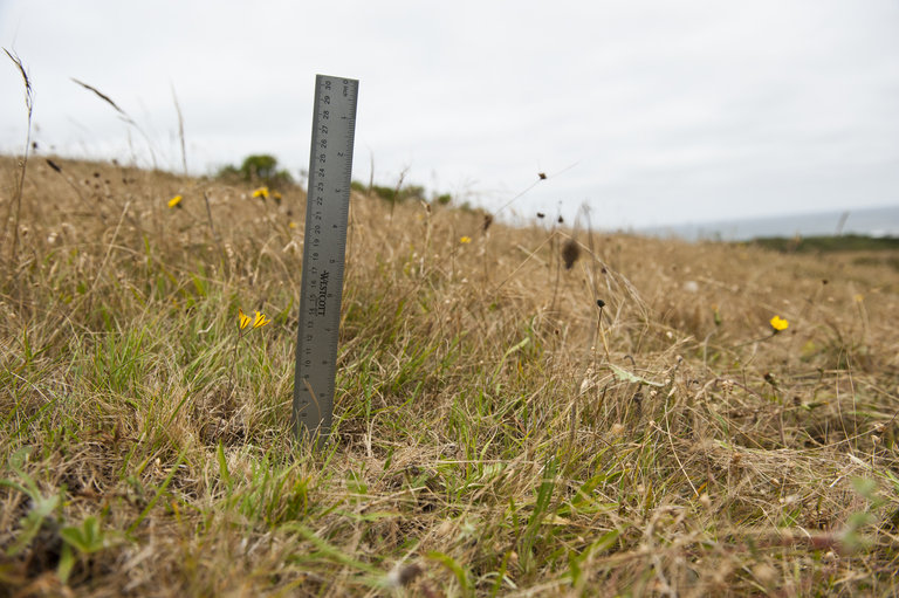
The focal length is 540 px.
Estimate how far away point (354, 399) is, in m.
0.440
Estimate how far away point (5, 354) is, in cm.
40.2
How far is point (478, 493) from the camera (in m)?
0.352
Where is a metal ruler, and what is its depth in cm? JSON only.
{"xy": [322, 254], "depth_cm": 39.0}
